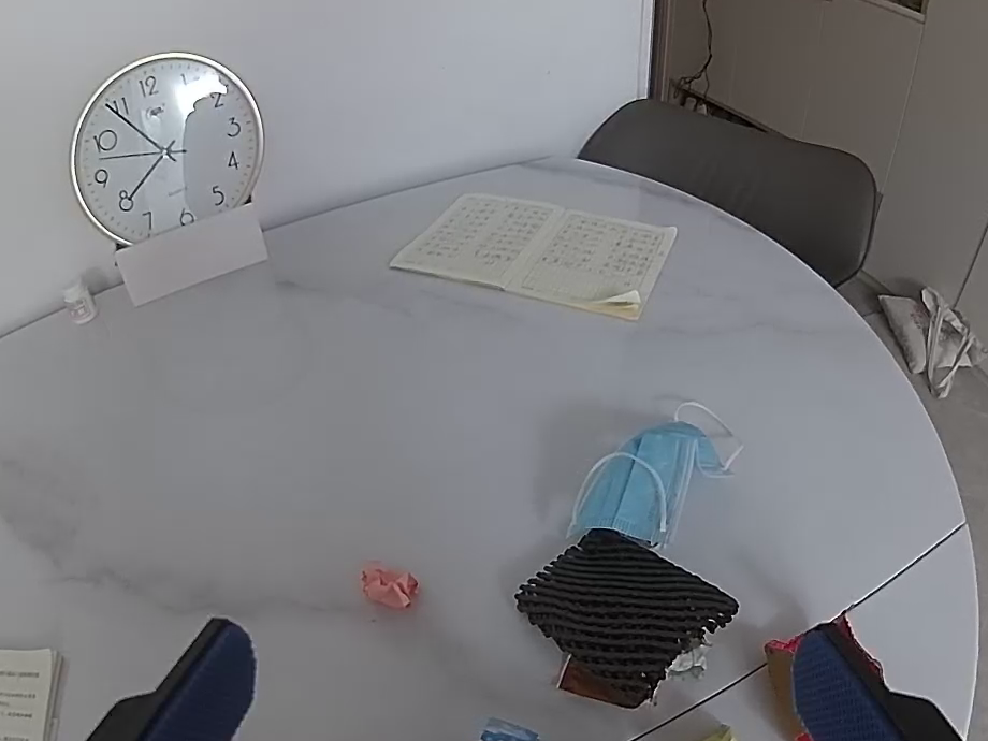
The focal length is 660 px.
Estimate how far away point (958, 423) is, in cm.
160.5
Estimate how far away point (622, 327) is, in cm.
67.9
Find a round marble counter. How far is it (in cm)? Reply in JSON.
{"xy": [276, 400], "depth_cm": 61.9}
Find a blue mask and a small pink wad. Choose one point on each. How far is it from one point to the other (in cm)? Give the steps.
Blue mask: pixel (647, 480), depth ≈ 47.5 cm
Small pink wad: pixel (389, 584), depth ≈ 46.3 cm
Offset in the image plane ≈ 20.0 cm
Depth offset = 47.5 - 46.3 = 1.2 cm
Total distance = √(offset in the image plane² + depth offset²) = √(20.0² + 1.2²) = 20.0 cm
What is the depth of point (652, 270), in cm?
74.7
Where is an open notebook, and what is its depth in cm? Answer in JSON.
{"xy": [534, 255], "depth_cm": 76.9}
